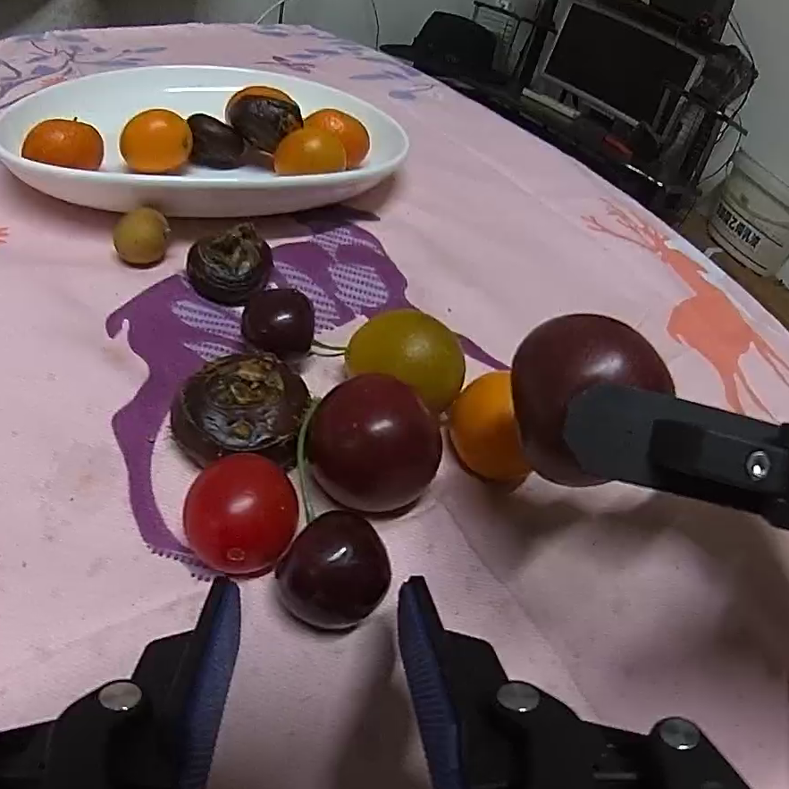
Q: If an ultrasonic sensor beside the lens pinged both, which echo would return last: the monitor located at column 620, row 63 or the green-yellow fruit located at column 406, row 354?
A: the monitor
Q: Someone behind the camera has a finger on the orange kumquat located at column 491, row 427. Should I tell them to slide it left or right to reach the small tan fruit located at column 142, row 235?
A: left
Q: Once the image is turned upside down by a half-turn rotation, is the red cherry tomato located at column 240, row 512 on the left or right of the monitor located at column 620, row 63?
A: right
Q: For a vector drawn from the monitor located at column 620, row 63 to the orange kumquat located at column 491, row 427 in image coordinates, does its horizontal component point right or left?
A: left
